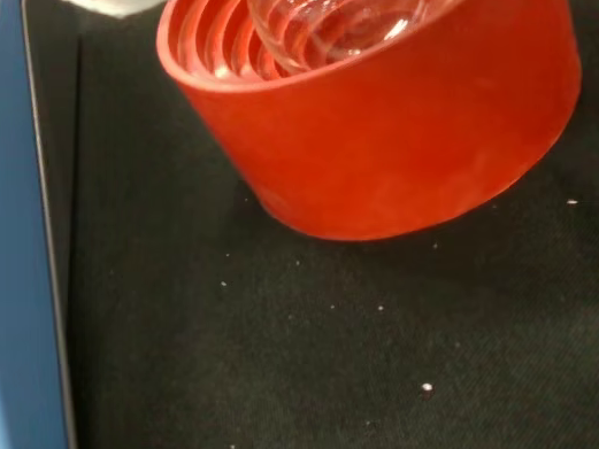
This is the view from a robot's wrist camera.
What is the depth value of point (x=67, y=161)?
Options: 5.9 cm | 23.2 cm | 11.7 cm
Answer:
23.2 cm
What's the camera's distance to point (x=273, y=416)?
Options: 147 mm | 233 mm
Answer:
147 mm
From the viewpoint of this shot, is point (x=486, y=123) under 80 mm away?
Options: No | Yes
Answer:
No
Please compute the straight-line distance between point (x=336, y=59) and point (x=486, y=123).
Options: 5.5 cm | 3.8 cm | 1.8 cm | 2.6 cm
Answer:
3.8 cm
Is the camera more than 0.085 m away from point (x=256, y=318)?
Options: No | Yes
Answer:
Yes
